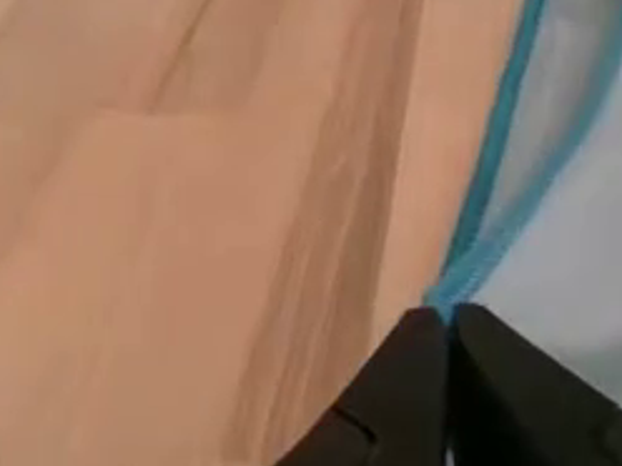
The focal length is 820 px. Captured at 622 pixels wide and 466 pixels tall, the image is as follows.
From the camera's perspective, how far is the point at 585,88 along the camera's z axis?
0.759 ft

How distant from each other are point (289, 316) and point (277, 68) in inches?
3.57

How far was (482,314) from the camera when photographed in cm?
10.3

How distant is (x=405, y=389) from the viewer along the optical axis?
7.9 centimetres

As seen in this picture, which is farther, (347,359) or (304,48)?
(304,48)

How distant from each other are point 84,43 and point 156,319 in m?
0.114

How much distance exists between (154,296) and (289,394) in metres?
0.043

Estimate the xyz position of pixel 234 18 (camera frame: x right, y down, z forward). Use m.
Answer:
(-0.025, -0.070, 0.266)

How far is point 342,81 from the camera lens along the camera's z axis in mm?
243

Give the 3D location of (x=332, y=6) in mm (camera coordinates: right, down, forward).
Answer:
(7, -75, 267)

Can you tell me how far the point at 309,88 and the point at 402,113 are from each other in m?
0.030

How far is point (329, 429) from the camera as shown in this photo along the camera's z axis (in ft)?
0.234

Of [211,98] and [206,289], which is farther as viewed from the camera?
[211,98]

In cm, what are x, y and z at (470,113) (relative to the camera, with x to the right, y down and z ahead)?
(4.6, -3.4, 22.9)

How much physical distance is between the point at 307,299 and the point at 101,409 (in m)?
0.051

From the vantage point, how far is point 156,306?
0.644ft

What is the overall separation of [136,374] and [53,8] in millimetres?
150

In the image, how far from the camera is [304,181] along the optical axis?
218 millimetres

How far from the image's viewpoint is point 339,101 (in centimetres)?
23.7

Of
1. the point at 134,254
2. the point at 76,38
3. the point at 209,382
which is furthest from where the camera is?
the point at 76,38

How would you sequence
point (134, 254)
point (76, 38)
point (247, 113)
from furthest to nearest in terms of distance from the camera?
point (76, 38), point (247, 113), point (134, 254)

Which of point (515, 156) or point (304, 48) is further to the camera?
point (304, 48)

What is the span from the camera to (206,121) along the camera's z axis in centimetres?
23.6
